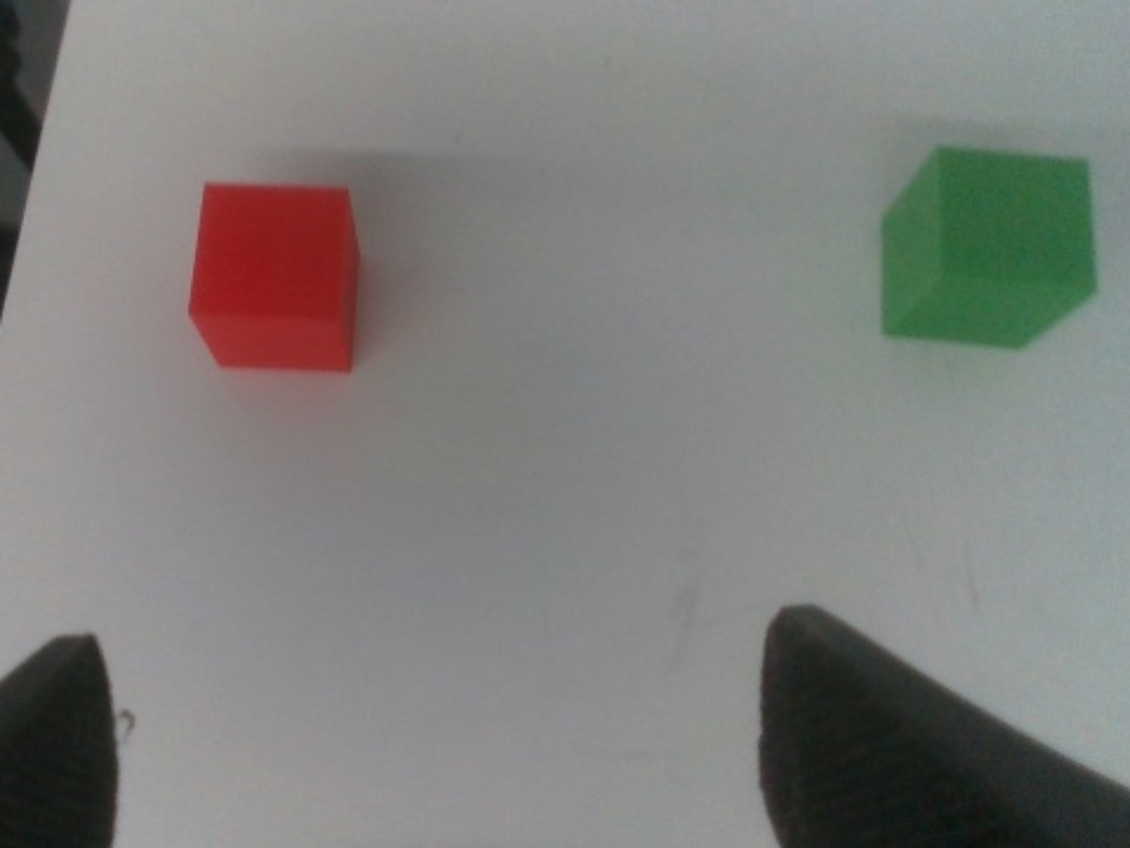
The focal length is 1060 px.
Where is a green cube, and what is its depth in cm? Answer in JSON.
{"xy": [989, 243], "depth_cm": 34.4}
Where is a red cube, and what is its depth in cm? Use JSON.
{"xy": [276, 274], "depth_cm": 34.9}
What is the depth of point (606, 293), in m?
0.401
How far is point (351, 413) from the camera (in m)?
0.392
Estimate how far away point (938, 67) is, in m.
0.423
